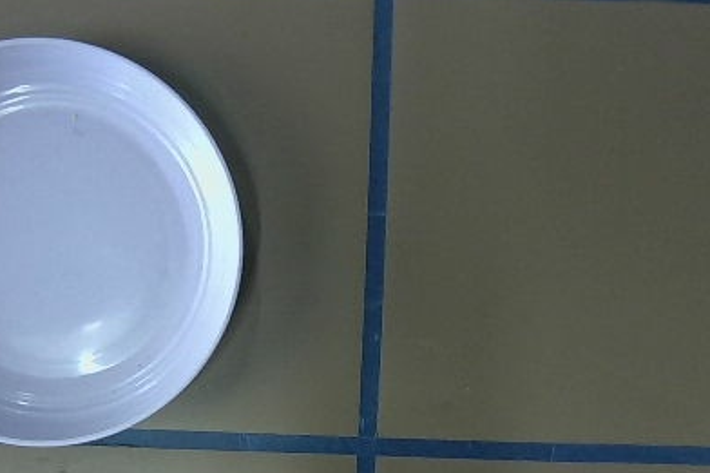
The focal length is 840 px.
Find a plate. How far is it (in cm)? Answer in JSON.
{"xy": [40, 218], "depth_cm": 43.2}
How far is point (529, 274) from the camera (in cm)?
43.7
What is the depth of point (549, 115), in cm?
43.3
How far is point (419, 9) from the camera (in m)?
0.430
